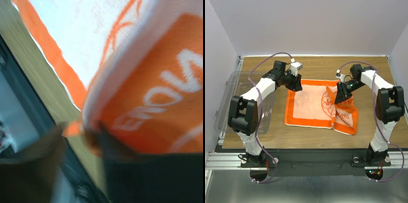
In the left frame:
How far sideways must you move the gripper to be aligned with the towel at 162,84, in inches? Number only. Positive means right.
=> +2.9
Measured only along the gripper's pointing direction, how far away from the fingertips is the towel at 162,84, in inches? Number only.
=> 1.1
